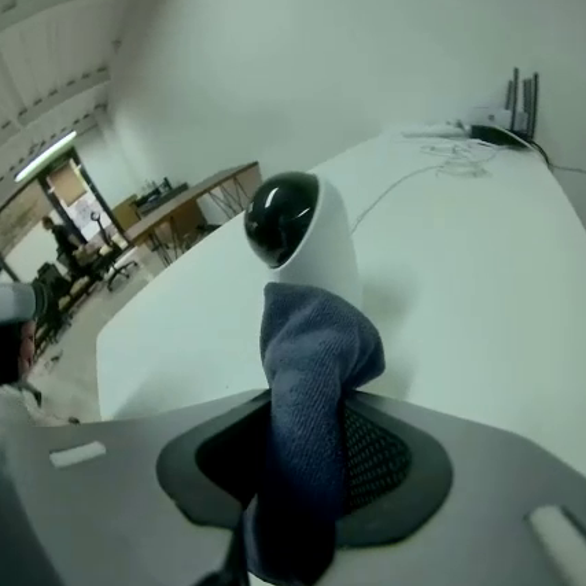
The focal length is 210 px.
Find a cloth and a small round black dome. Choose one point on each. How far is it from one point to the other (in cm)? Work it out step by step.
Cloth: at (320, 347), depth ≈ 7.9 cm
Small round black dome: at (280, 210), depth ≈ 10.1 cm
Gap across the image ≈ 6.6 cm
Depth gap = 10.1 - 7.9 = 2.2 cm
Distance = √(gap across the image² + depth gap²) = √(6.6² + 2.2²) = 7.0 cm
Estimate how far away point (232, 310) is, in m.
0.200
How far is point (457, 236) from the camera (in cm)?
18.5
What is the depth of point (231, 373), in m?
0.147
